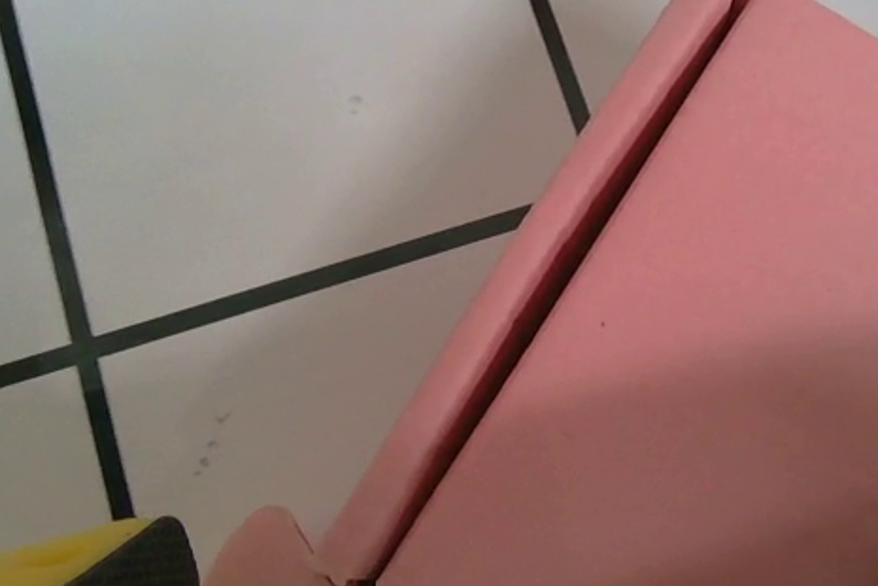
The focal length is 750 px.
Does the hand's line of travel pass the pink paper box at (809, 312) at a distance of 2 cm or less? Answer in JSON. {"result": false}
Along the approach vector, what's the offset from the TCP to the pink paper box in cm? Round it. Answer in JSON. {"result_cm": 2}
